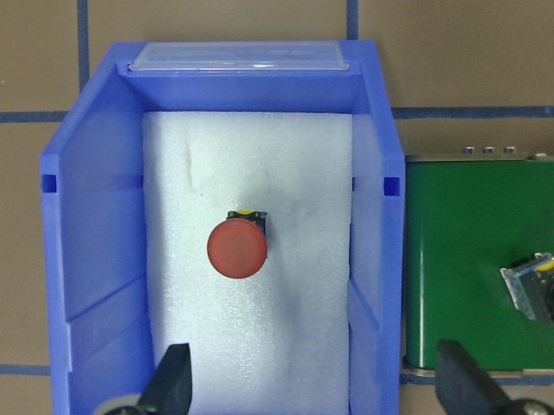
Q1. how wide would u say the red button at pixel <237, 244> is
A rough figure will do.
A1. Approximately 0.04 meters

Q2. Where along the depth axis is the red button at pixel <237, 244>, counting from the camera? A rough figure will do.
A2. Approximately 0.25 meters

